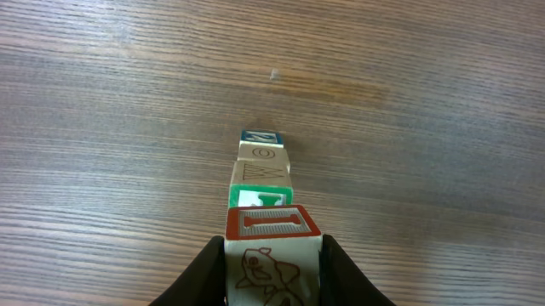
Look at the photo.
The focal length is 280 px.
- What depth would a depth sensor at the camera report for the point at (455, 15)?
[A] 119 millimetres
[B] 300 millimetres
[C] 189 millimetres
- C
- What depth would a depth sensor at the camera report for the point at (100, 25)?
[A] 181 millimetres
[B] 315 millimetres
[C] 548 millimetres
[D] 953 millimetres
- A
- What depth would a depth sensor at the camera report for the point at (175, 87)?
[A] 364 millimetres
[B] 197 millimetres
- B
